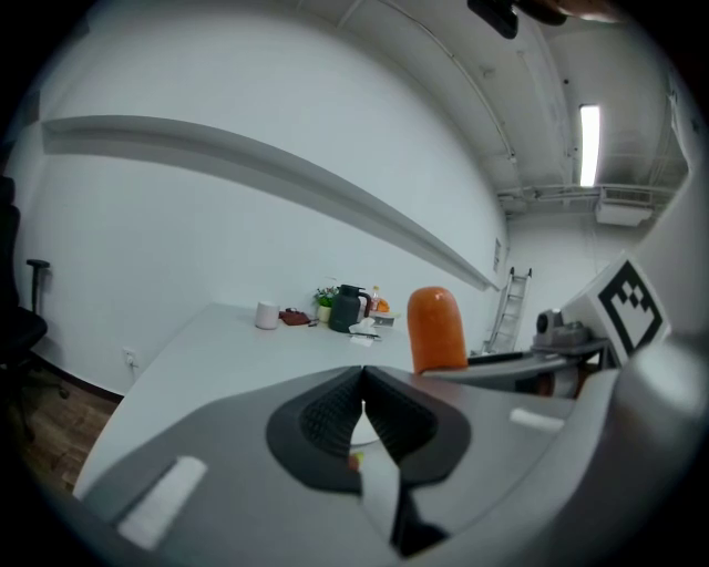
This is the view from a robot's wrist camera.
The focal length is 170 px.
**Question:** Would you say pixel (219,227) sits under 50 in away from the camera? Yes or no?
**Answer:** Yes

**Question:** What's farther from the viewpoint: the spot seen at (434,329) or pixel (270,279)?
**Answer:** Pixel (270,279)

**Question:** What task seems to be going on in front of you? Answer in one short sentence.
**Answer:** A gripper is being held over a white table, apparently to handle something on it.

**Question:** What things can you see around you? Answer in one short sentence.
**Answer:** I can see a white table with a white cup, a dark jug and a small green plant, plus a black chair, a ladder and a ceiling light.

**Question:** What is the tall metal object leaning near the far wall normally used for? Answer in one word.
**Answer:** Climbing

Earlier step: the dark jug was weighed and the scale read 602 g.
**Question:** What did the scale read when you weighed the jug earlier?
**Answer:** 602 g

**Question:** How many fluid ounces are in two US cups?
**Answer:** 16 fluid ounces

